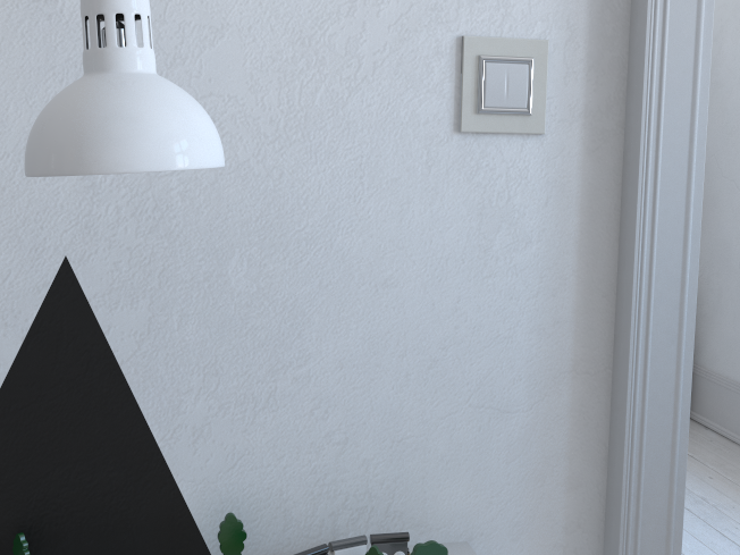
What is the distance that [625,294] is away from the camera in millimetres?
1411

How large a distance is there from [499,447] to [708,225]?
3.14m

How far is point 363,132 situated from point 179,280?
310 mm

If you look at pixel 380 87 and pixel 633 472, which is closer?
pixel 380 87

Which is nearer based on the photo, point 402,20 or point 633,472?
point 402,20

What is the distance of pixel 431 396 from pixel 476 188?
0.30 meters

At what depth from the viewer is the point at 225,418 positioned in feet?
4.43

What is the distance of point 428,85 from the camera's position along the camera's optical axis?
134cm

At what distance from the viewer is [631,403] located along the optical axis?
142cm

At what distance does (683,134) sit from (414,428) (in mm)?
553

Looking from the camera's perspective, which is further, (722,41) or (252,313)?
(722,41)

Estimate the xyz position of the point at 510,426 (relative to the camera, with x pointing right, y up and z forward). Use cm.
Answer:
(20, -21, 144)

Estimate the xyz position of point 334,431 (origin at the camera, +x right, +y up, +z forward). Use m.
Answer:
(-0.05, -0.21, 1.38)

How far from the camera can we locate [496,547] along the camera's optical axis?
57.5 inches

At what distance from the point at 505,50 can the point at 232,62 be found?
367 mm

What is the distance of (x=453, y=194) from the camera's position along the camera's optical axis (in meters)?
1.37

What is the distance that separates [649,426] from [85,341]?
0.78 metres

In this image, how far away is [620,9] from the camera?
138 centimetres

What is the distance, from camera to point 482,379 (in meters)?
1.42

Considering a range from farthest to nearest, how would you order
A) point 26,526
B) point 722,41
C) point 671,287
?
point 722,41
point 671,287
point 26,526

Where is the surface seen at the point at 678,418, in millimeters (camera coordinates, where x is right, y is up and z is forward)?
(441, -201, 1436)

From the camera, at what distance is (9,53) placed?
1.23 meters

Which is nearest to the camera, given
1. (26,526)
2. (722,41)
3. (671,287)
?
(26,526)
